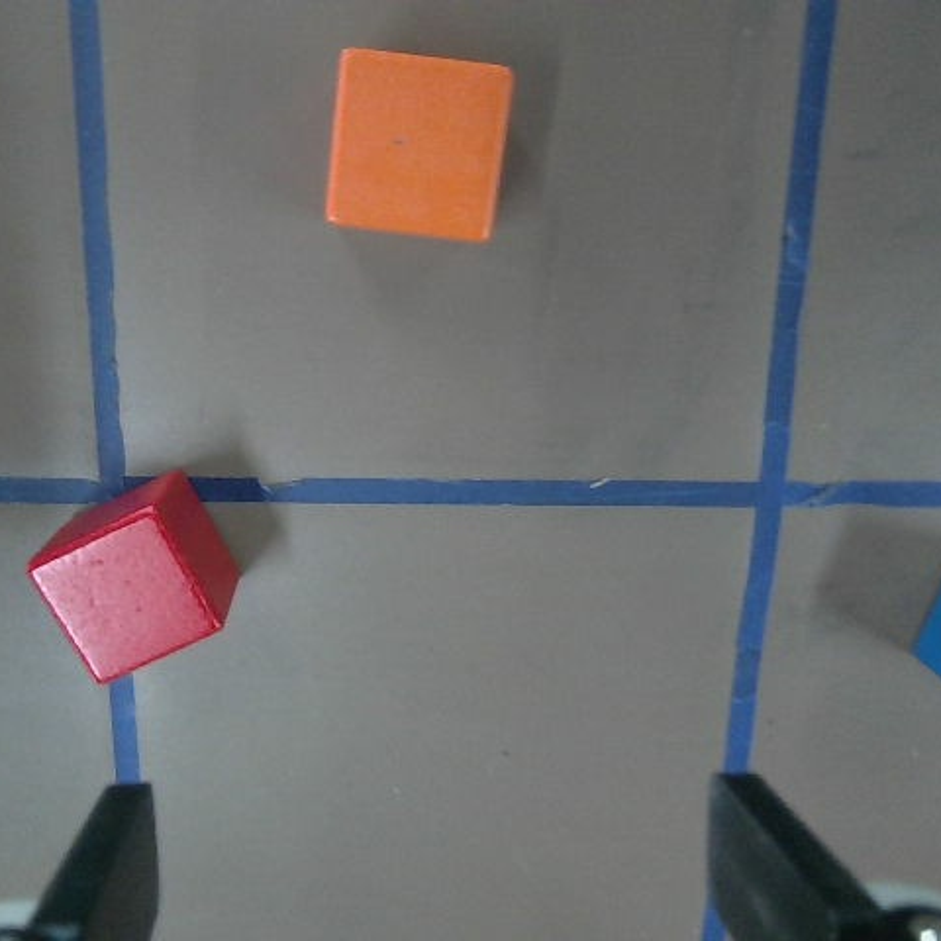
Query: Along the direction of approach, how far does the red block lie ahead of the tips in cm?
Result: Still 14 cm.
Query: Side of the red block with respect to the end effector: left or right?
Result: The red block? left.
